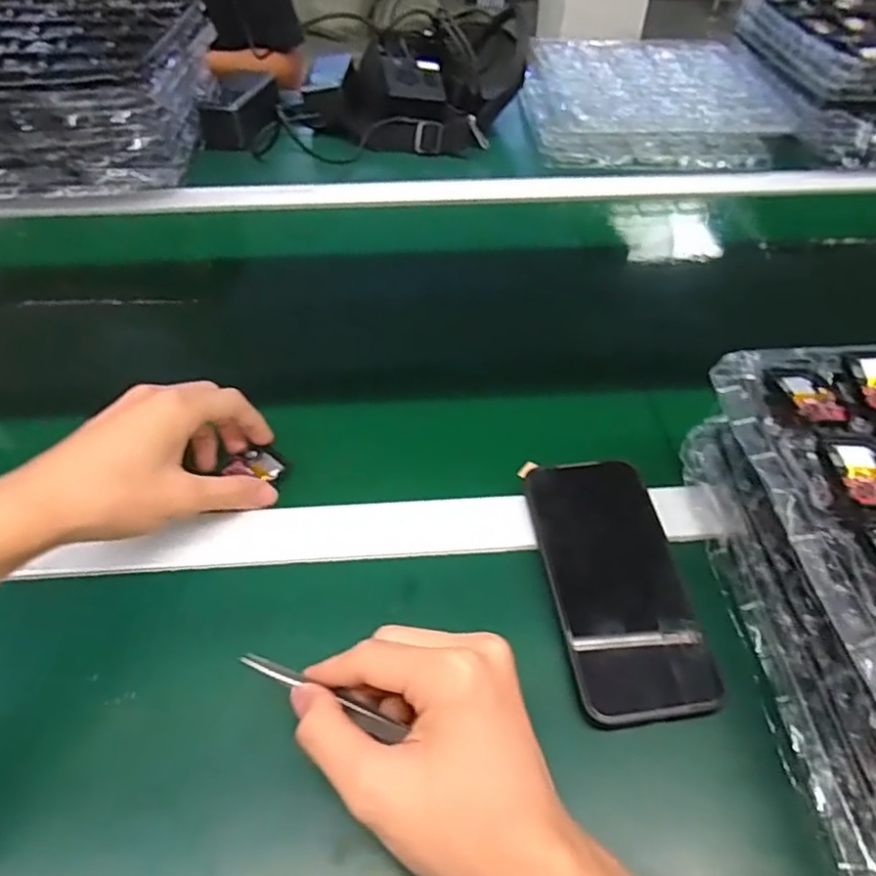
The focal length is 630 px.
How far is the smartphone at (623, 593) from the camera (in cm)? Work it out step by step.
Opposite edges: (587, 463), (659, 721)
Physical size across the line of sight: about 15.8 cm
Apparent size = sqrt((659 - 587)^2 + (721 - 463)^2) = 268 px
Depth = focal length * physical size / apparent size = 630 * 15.8 / 268 = 37.1 cm
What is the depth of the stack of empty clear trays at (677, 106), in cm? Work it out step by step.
Opposite edges: (520, 106), (790, 106)
Physical size across the line of sight: about 35.4 cm
Apparent size = 790 - 520 = 270 px
Depth = focal length * physical size / apparent size = 630 * 35.4 / 270 = 82.6 cm
